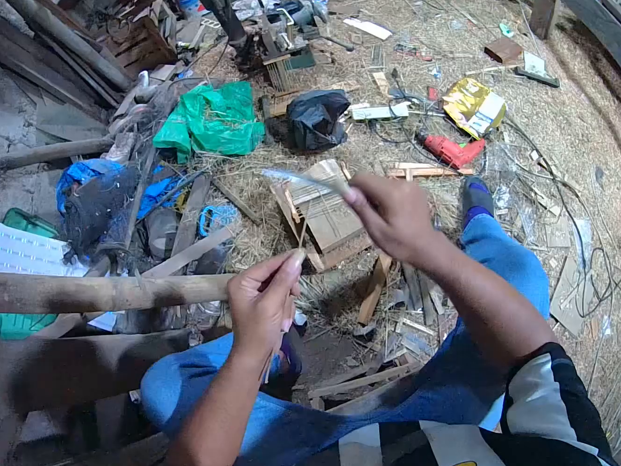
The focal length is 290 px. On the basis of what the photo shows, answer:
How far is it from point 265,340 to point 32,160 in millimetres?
1279

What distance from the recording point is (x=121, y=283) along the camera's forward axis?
0.530 meters

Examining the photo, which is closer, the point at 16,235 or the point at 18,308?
the point at 18,308

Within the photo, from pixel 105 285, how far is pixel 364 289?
68.7 centimetres

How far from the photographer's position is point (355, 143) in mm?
943

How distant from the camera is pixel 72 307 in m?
0.427

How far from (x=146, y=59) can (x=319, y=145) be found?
1.220 meters

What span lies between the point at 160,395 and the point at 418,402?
43.6 centimetres

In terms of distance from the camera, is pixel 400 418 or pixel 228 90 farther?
pixel 228 90

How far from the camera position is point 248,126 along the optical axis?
89.0 cm

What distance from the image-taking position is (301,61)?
98.5 centimetres

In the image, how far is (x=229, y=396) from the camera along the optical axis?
285mm

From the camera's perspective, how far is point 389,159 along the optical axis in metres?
0.919

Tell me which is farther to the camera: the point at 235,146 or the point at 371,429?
the point at 235,146

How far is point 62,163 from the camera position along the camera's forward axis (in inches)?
35.29

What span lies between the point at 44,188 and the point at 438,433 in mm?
1477

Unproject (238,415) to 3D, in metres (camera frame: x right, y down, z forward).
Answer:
(-0.082, 0.223, 0.294)

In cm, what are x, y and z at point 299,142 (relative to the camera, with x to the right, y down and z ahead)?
(-2.8, -27.4, 84.5)

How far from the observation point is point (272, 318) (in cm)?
29.2

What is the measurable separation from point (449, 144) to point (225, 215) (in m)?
0.795

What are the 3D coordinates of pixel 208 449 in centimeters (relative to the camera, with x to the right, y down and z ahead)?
(-12.1, 27.6, 27.3)
